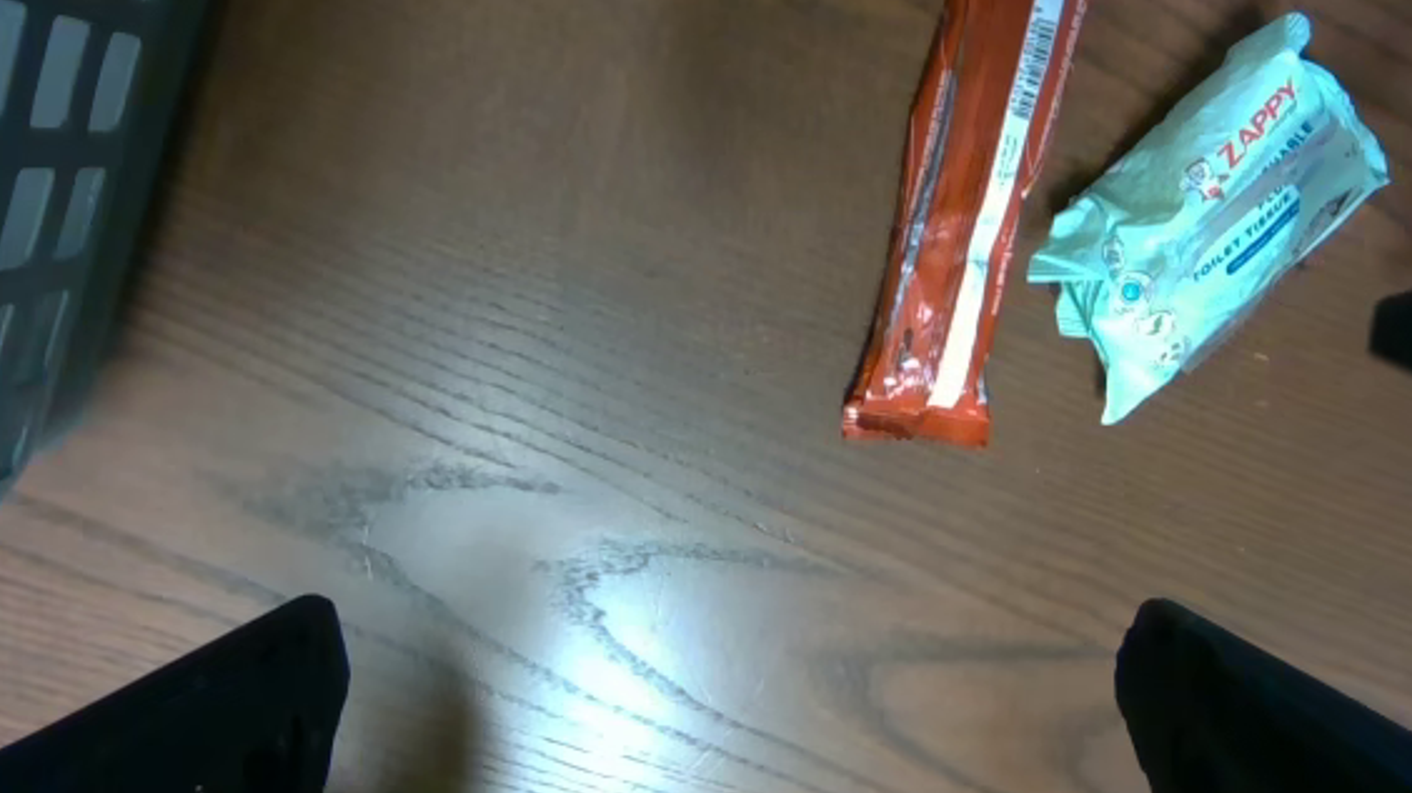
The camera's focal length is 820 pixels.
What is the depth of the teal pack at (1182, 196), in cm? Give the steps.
True span ≈ 6.1 cm
Opposite edges: (1135, 148), (1269, 287)
Span in the image = √((1269 − 1135)² + (287 − 148)²) = 193 px
Distance = focal length × true span ÷ span in the image = 820 × 6.1 ÷ 193 = 25.9 cm
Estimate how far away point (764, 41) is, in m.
0.27
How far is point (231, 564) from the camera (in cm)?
28.9
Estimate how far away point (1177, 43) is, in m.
0.28
